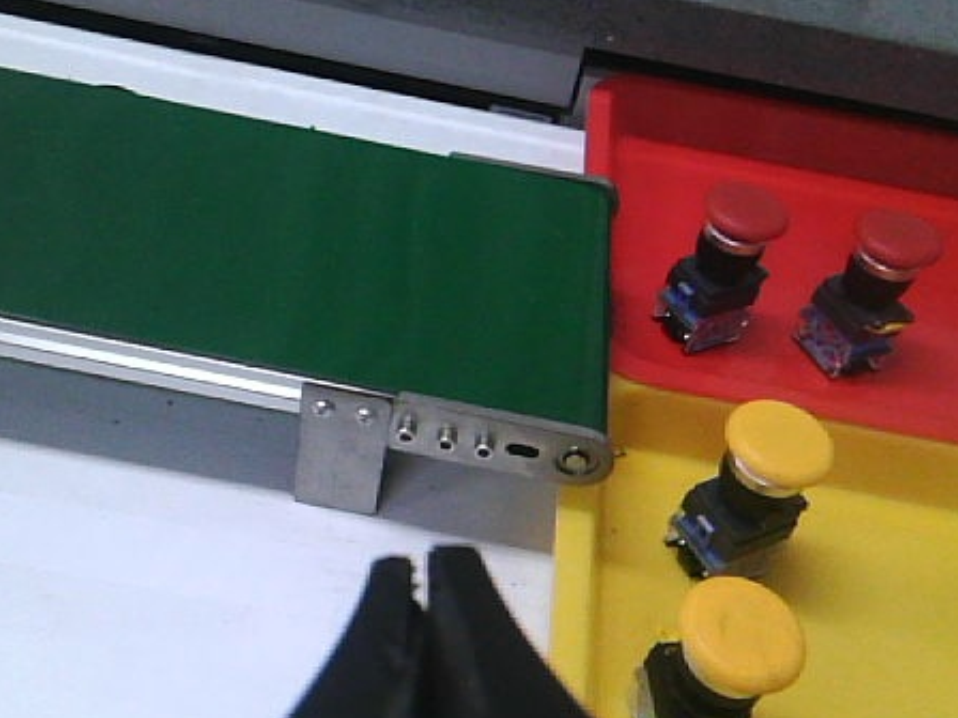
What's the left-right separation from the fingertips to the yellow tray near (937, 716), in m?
right: 0.183
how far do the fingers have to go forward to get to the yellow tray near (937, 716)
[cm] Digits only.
21.6
